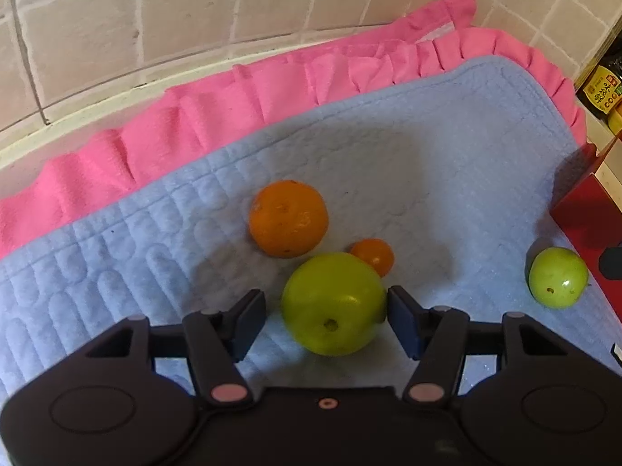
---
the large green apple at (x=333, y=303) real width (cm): 4.4
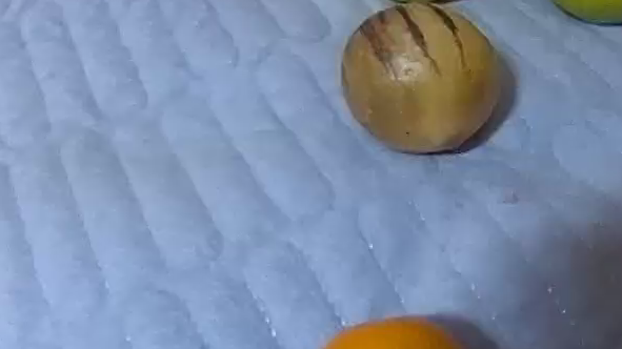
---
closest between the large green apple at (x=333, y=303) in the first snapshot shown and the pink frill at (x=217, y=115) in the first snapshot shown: large green apple
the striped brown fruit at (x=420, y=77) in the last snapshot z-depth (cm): 19.8
